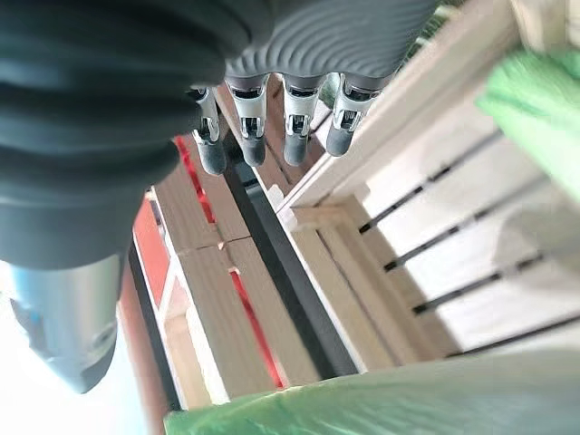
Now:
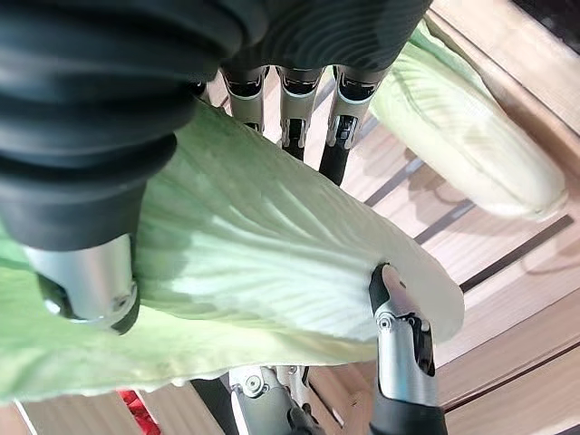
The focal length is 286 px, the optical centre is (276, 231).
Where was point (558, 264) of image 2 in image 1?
out of view
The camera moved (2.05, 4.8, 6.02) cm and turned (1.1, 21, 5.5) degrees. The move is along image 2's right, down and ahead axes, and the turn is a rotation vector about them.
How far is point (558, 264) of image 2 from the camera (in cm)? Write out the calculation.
Match in image 1: out of view, so can't triangulate
Depth by eye ≈ 36.1 cm
